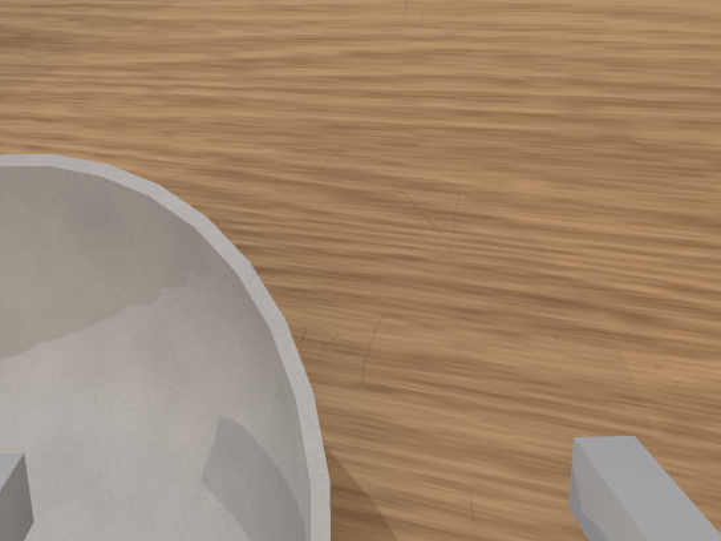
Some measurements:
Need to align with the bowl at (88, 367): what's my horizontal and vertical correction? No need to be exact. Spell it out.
left five centimetres; up zero centimetres
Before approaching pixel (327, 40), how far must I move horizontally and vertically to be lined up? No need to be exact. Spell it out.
right one centimetre; up seven centimetres
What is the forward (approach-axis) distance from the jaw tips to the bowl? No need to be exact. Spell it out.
four centimetres
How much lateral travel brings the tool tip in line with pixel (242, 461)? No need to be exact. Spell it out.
left one centimetre
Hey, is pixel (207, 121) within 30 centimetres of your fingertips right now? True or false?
true
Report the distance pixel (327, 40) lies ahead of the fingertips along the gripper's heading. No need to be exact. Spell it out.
ten centimetres
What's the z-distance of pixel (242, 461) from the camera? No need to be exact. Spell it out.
fourteen centimetres
